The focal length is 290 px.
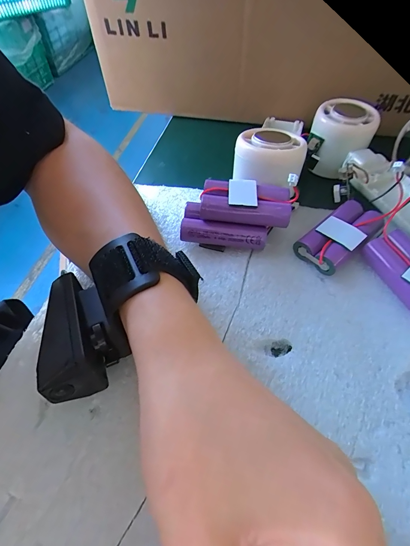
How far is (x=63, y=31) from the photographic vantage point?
192.9 cm

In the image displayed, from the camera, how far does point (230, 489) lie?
0.291 feet

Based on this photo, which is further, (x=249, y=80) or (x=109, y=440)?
(x=249, y=80)

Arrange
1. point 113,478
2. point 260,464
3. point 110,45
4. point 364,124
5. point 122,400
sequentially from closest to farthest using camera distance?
point 260,464, point 113,478, point 122,400, point 364,124, point 110,45

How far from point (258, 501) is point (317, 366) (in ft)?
0.352

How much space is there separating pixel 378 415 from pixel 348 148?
23.0cm

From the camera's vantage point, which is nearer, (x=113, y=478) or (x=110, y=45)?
(x=113, y=478)

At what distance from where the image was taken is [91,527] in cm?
13.8

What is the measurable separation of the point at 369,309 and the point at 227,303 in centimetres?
9.7

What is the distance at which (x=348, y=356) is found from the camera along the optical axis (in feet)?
0.603

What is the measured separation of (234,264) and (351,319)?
0.089 meters

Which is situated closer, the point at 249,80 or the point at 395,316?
the point at 395,316

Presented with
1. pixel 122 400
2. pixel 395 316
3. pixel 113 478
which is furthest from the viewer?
pixel 395 316

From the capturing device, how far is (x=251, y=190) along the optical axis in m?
0.225

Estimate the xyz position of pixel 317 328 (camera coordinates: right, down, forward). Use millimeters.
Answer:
(74, 37, 195)

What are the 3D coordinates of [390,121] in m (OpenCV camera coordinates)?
(0.209, -0.170, 0.331)

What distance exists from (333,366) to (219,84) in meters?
0.444

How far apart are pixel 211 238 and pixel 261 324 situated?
75 millimetres

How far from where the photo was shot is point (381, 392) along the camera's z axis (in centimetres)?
17.1

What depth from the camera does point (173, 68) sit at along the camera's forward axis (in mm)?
604

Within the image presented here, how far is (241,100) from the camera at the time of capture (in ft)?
1.380

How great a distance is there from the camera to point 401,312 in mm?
200

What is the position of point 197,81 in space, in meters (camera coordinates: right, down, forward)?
(-0.015, -0.354, 0.543)
